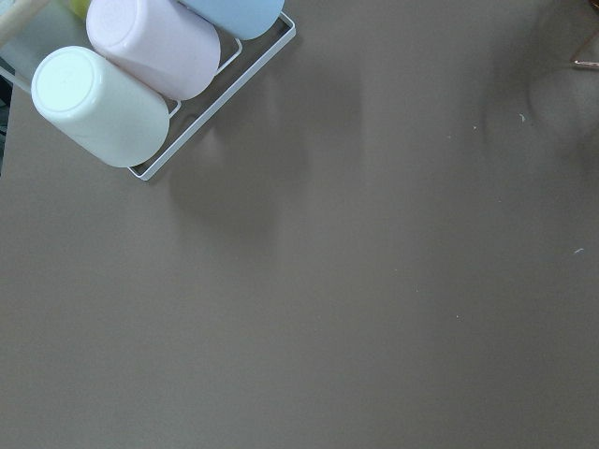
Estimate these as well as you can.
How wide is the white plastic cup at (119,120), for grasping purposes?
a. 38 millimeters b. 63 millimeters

b

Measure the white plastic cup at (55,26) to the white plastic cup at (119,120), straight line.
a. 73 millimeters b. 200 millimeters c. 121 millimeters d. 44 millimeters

c

